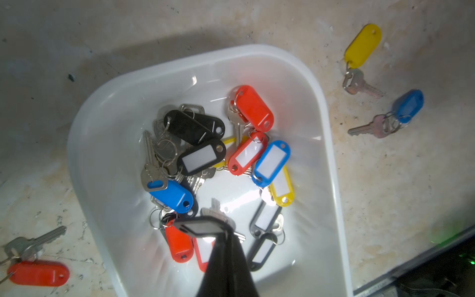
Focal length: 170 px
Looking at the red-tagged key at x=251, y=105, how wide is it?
0.8 inches
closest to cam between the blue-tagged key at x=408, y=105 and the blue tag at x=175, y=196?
the blue tag
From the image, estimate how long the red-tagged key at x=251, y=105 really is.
1.8 inches
